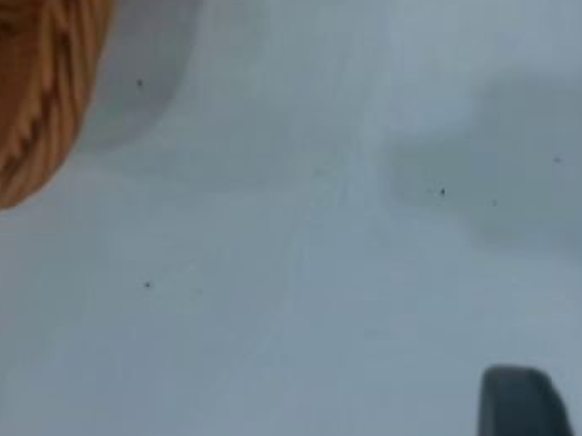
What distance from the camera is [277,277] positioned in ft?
1.168

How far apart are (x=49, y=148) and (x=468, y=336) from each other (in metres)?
0.163

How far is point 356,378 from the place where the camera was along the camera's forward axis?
0.361 m

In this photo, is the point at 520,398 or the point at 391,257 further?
the point at 391,257

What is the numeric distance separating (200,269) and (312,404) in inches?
2.48

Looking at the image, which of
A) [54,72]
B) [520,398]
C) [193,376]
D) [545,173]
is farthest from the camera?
[193,376]

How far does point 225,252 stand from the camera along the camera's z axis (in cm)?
35.7

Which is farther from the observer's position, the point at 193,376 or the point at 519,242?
the point at 193,376

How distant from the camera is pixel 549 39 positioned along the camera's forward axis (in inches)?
12.75

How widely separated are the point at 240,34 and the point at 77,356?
0.434 ft

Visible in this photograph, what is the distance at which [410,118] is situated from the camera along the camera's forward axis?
0.336 meters

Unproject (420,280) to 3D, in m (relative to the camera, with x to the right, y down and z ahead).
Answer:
(0.044, 0.022, 0.349)

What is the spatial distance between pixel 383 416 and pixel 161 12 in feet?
0.525

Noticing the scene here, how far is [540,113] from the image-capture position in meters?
0.330

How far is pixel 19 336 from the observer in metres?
0.376

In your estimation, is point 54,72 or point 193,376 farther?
point 193,376

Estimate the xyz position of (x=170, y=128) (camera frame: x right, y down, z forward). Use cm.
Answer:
(-4.1, -3.1, 34.9)

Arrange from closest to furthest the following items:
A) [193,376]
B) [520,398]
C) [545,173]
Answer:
1. [520,398]
2. [545,173]
3. [193,376]

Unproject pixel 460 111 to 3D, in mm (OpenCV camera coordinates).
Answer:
(56, -35, 333)

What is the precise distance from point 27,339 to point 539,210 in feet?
0.617

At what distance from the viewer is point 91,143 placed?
13.95 inches

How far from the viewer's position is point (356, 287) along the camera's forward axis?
1.157 feet

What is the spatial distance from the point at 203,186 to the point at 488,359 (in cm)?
11.5
